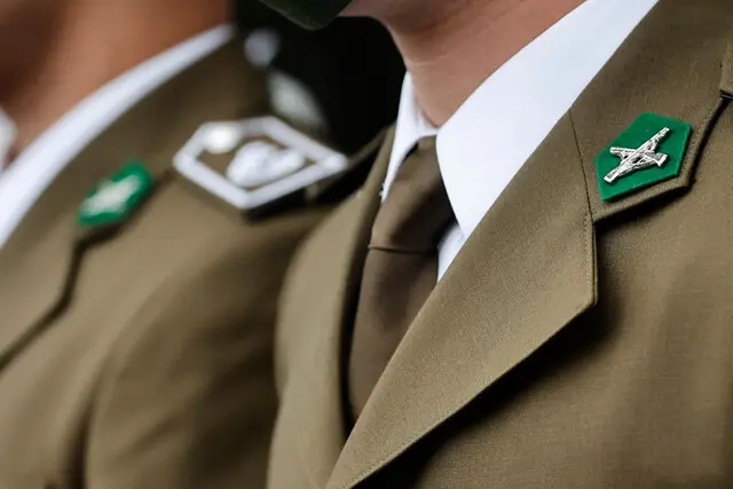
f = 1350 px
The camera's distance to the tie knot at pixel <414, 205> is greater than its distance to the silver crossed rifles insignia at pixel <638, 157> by 7.2 cm.
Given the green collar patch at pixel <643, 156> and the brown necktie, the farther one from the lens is the brown necktie.
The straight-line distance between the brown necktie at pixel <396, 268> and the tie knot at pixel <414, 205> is 2.8 cm.
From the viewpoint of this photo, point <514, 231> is 48.9 cm away.
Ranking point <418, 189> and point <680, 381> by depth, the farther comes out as point <418, 189>.
